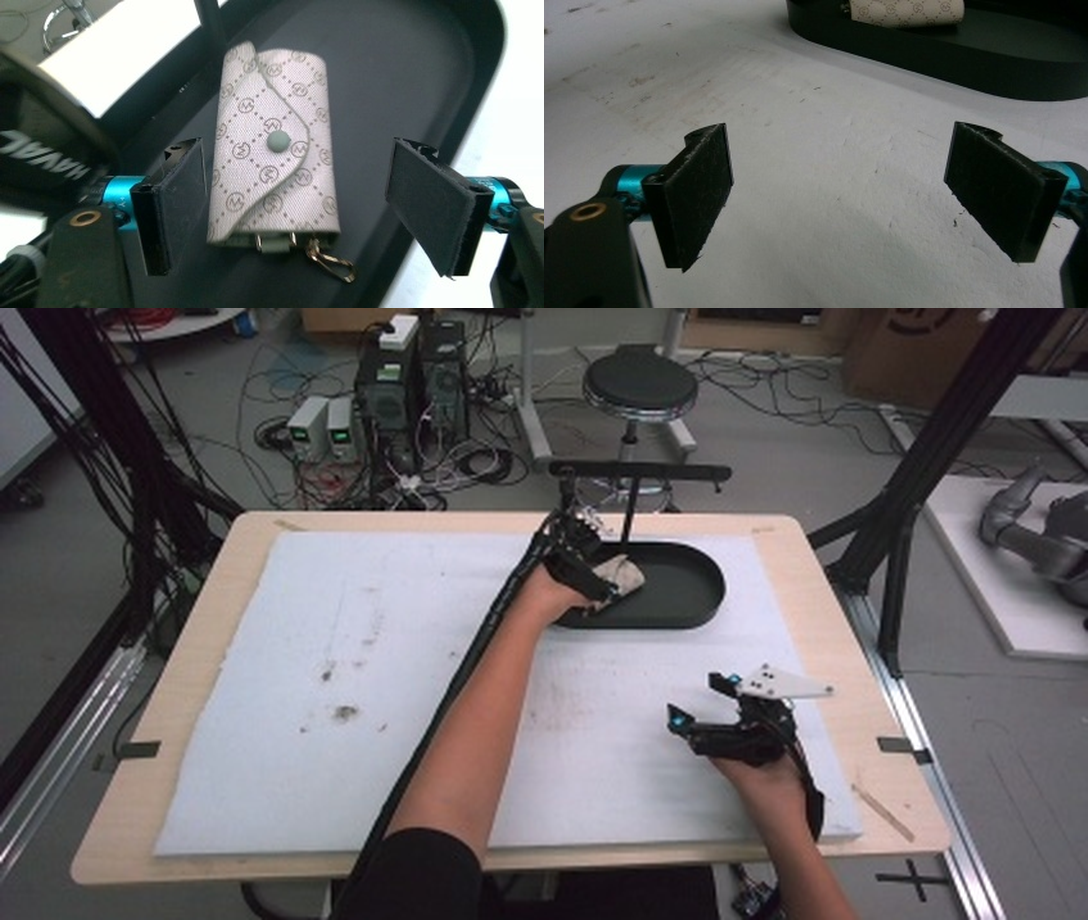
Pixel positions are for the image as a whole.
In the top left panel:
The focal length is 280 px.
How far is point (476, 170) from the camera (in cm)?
15.5
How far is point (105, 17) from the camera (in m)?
0.234
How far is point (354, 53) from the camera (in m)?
0.193
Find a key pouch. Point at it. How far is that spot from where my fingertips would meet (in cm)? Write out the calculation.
Where the fingertips would meet: at (295, 172), depth ≈ 11.4 cm
Key pouch: at (272, 150), depth ≈ 12.3 cm
Forward = object depth − fingertip depth = 12.3 − 11.4 = 0.9 cm
Right of the fingertips ≈ -0.9 cm
Down from the fingertips ≈ -0.9 cm
Total distance = √(forward² + right² + down²) = √(0.9² + (-0.9)² + (-0.9)²) = 1.6 cm
